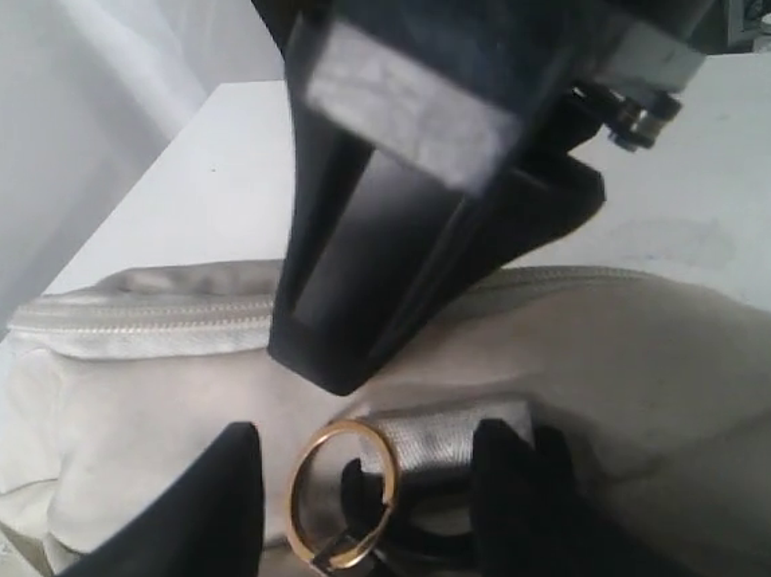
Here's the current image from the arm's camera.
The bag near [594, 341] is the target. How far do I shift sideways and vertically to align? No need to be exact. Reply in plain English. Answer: The in-plane displacement between the gripper axis and the bag amounts to 5 centimeters right and 2 centimeters up.
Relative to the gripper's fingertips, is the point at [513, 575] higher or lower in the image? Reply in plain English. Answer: In the image, the point at [513, 575] appears lower than the gripper's fingertips.
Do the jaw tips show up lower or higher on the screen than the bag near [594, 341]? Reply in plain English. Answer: In the photo, the jaw tips appear lower than the bag near [594, 341].
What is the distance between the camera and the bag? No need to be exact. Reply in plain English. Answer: Along the camera's viewing axis, the bag is 13 centimeters out.
